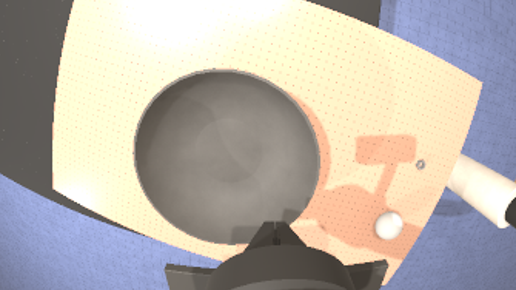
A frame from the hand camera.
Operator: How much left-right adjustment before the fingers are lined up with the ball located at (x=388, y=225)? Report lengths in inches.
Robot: 6.2 inches right.
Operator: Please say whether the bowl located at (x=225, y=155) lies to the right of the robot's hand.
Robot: No.
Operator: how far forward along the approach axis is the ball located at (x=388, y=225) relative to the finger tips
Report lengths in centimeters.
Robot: 11.0 centimeters.
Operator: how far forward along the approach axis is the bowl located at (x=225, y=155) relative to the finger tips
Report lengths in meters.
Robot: 0.142 meters.
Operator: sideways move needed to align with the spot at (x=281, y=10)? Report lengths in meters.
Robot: 0.013 meters right.
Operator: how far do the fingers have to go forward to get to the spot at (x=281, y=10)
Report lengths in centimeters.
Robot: 14.4 centimeters.
